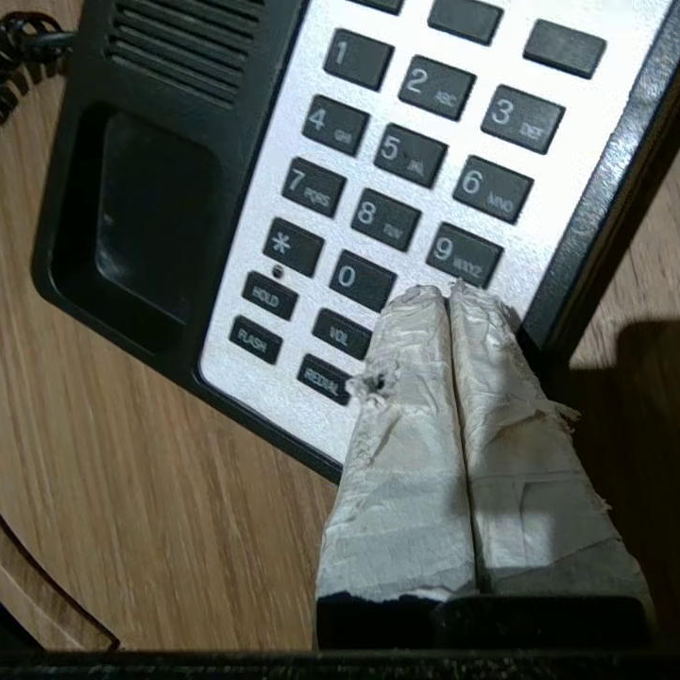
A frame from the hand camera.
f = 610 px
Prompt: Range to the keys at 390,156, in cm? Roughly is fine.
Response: About 13cm

